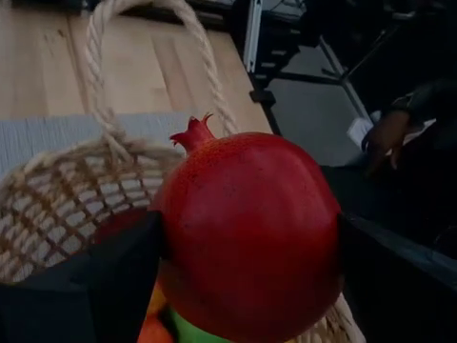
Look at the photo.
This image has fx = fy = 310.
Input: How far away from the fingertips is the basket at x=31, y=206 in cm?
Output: 23.3
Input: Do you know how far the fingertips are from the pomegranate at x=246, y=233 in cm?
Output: 1.8
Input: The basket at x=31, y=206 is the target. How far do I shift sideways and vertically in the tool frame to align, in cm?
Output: 17.6 left / 5.9 down
